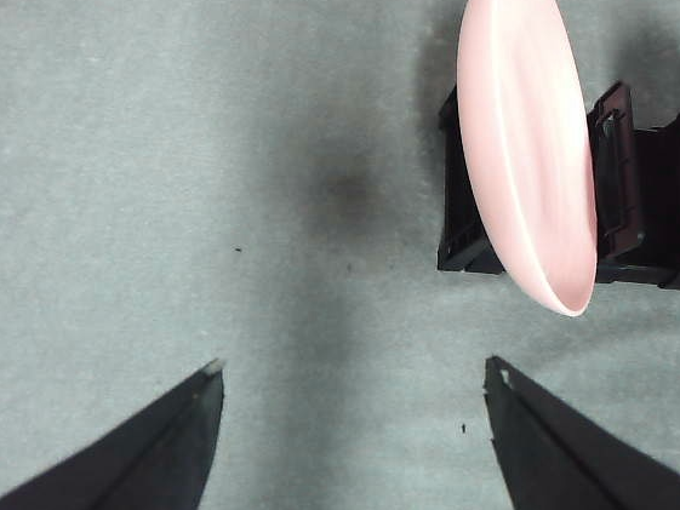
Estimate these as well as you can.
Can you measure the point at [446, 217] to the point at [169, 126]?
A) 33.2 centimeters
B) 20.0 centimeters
B
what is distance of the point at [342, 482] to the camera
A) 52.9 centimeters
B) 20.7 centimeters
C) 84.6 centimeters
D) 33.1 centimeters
D
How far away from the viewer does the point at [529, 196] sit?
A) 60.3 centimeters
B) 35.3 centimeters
B
